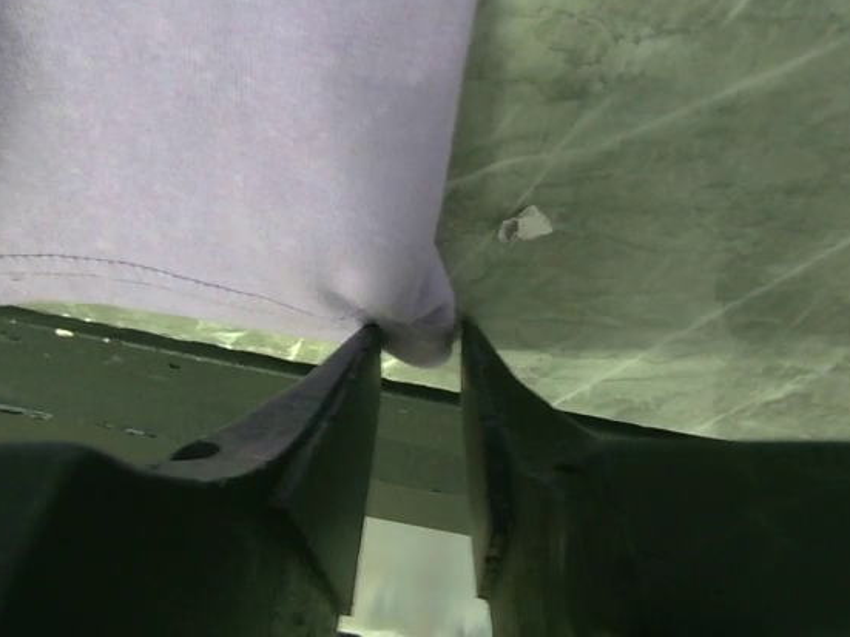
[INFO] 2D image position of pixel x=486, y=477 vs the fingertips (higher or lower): Lower
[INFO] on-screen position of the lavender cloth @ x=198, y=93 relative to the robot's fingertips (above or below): Above
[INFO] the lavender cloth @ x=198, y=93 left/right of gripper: Left
